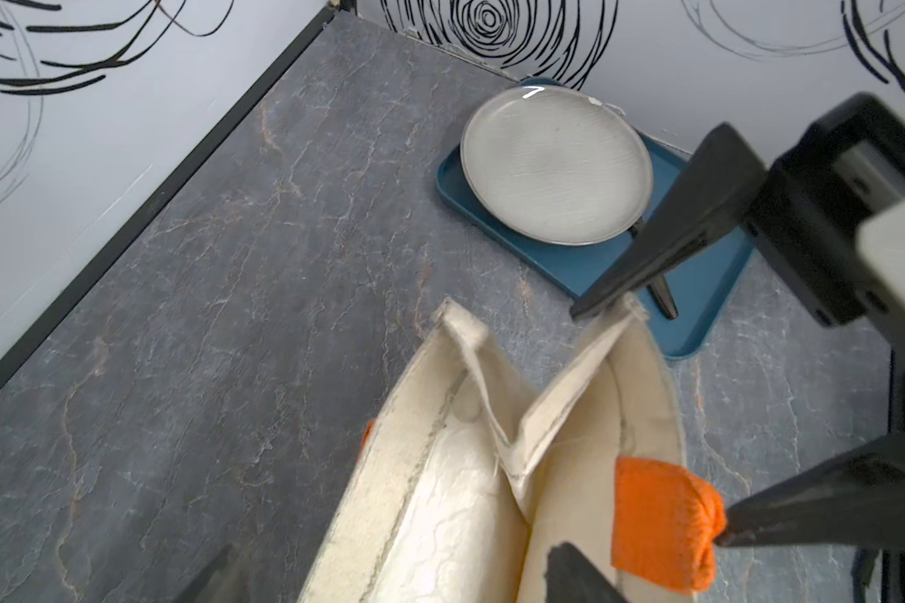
For the next grasp on the blue tray at (579, 273), shift left or shift right? Reply in plain English. The blue tray at (579, 273) lies to the gripper's right.
if the hand moves 70 cm straight ahead, does it still fall short of the blue tray at (579, 273)
Reply YES or NO. NO
